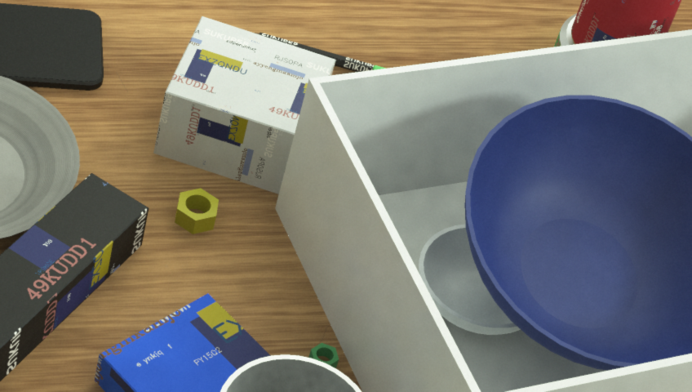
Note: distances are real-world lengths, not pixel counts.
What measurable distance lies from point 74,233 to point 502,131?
0.905ft

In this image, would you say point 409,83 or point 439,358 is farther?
point 409,83

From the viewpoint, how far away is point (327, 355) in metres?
1.224

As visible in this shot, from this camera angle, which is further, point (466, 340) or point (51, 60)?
point (51, 60)

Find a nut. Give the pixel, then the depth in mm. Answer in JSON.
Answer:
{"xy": [198, 203], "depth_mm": 1286}

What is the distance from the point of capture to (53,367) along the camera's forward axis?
117.7cm

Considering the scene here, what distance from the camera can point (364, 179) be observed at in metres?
1.169

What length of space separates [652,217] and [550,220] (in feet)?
0.226

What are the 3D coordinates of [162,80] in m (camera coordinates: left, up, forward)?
(0.128, 0.081, 1.367)

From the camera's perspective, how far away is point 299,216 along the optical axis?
1268mm

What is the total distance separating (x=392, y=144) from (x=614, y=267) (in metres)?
0.166

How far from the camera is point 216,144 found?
1.296 m

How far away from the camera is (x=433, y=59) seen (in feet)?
4.729

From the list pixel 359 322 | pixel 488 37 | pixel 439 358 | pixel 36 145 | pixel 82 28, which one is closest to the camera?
pixel 439 358

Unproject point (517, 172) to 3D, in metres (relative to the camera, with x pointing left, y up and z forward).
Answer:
(-0.112, 0.015, 1.272)

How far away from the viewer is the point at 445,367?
109.9 cm

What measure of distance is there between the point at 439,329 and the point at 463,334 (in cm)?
16.1

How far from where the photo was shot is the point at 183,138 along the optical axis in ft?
4.264
